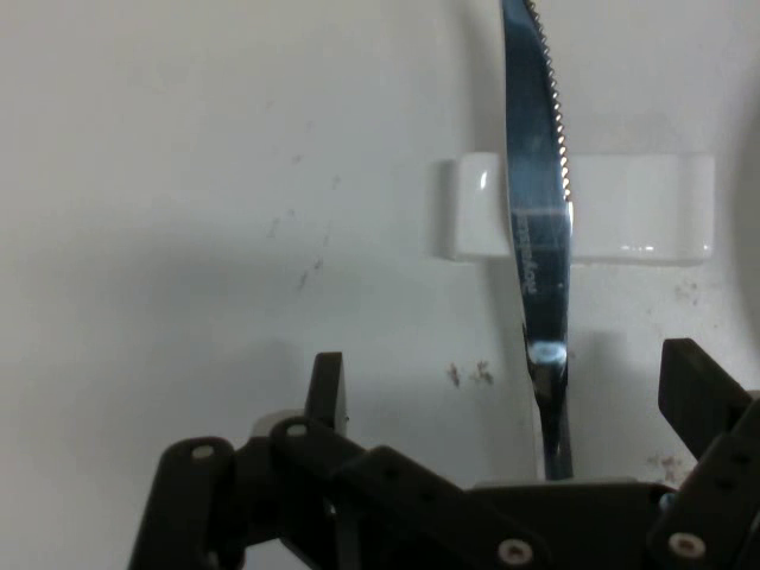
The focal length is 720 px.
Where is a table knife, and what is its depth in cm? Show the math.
Pixel: (540, 238)
Edge pixels: (513, 241), (570, 237)
Size in the image = √((570 − 513)² + (241 − 237)²) = 57 px
True size ≈ 1.6 cm
Depth = focal length × true size / size in the image = 720 × 1.6 / 57 = 20.2 cm
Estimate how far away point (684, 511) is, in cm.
9.9
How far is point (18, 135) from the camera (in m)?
0.248
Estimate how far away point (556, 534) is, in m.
0.104
